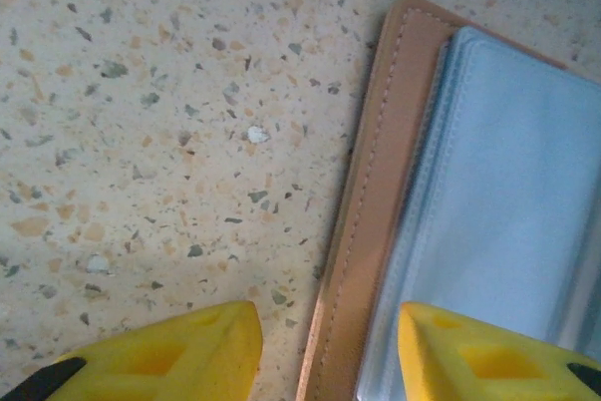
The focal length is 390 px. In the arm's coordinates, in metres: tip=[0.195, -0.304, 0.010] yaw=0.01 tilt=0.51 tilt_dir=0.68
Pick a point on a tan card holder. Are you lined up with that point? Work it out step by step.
Tan card holder: pixel (419, 26)
Spot straight below the gripper: (322, 321)
Gap right in the image ≈ 0.025 m
Gap up in the image ≈ 0.071 m
Image right, in the arm's axes = (cos(yaw), sin(yaw)) = (cos(0.01), sin(0.01)) = (1.000, 0.010)
Image up, in the arm's axes = (-sin(yaw), cos(yaw)) = (-0.010, 1.000)
Move = gap right · image right + gap up · image up = 0.025 · (1.000, 0.010) + 0.071 · (-0.010, 1.000) = (0.024, 0.071) m
New position = tip + move = (0.195, -0.304) + (0.024, 0.071) = (0.219, -0.233) m
Length of the move = √(0.024² + 0.071²) = 0.075 m
Lined up (within 0.02 m)? 0.075 ≥ 0.02, so no
